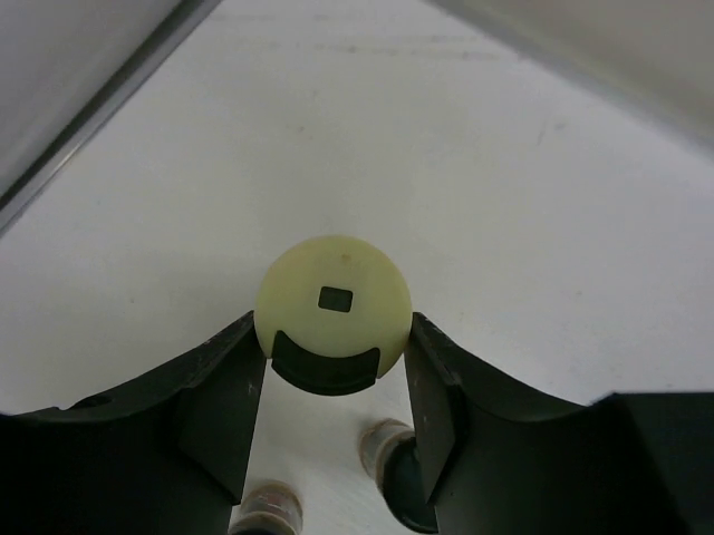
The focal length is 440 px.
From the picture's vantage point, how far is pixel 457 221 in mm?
338

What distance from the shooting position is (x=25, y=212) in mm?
309

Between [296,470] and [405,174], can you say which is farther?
[405,174]

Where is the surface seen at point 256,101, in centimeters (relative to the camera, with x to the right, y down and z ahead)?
(-7.5, -13.9, 34.9)

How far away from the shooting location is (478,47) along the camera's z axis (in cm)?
38.5

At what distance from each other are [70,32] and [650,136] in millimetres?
487

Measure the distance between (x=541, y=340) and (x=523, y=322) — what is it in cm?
1.8

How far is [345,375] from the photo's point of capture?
0.409ft

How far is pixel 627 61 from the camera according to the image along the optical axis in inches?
14.97

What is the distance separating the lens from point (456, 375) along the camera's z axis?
0.088 meters

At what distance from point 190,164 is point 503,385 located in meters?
0.307

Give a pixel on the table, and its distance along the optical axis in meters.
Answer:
(501,167), 0.355 meters

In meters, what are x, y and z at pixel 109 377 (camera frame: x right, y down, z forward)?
(-0.158, 0.069, 0.285)

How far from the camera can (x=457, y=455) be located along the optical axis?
77 mm

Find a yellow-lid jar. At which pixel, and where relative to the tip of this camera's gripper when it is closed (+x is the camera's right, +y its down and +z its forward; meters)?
(333, 303), offset (0.000, -0.008, -0.021)

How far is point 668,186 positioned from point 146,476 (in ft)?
1.442

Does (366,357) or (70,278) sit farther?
(70,278)

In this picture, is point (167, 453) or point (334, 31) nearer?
point (167, 453)

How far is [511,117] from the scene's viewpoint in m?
0.369
